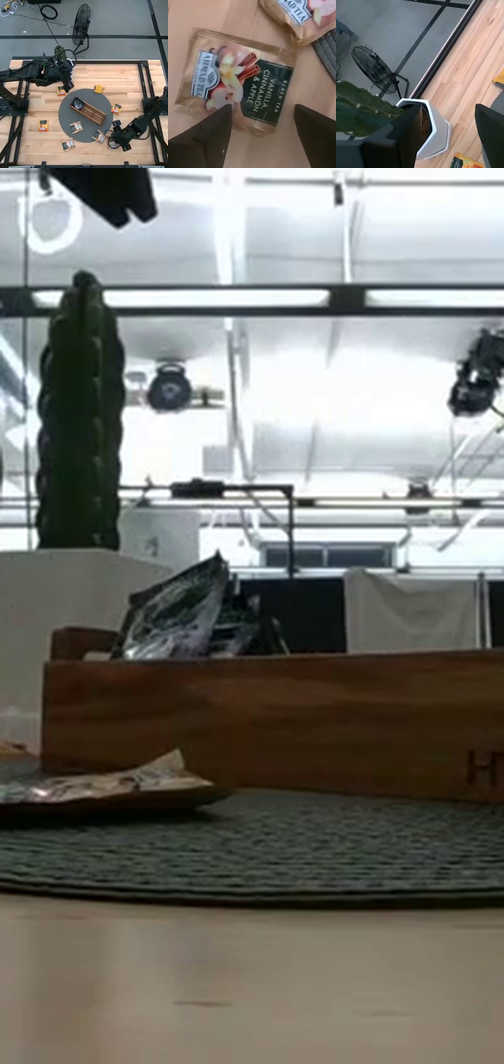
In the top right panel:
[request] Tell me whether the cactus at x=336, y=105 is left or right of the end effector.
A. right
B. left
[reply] B
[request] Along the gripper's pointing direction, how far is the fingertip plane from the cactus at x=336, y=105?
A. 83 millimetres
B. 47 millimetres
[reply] B
